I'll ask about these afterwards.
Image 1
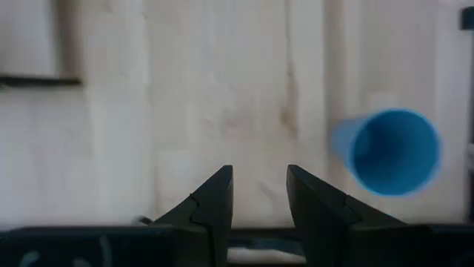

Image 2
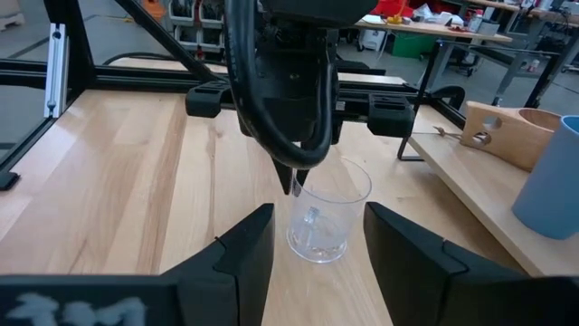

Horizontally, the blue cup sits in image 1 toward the right.
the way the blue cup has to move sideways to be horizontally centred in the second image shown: left.
